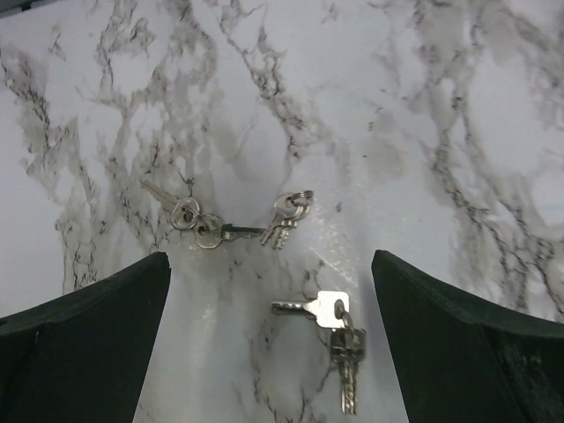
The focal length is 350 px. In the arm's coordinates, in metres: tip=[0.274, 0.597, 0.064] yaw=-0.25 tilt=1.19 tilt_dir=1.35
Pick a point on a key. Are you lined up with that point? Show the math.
Key: pixel (320, 308)
Going straight down, the gripper lands at: (280, 273)
Gap right in the image ≈ 0.020 m
Gap up in the image ≈ -0.019 m
Image right, in the arm's axes = (cos(yaw), sin(yaw)) = (cos(-0.25), sin(-0.25)) = (0.969, -0.247)
Image up, in the arm's axes = (-sin(yaw), cos(yaw)) = (0.247, 0.969)
Move = gap right · image right + gap up · image up = 0.020 · (0.969, -0.247) + (-0.019) · (0.247, 0.969) = (0.015, -0.023) m
Target = tip + move = (0.274, 0.597) + (0.015, -0.023) = (0.289, 0.574) m
Length of the move = √(0.015² + (-0.023)²) = 0.027 m
Lined up (within 0.02 m)? 0.027 ≥ 0.02, so no
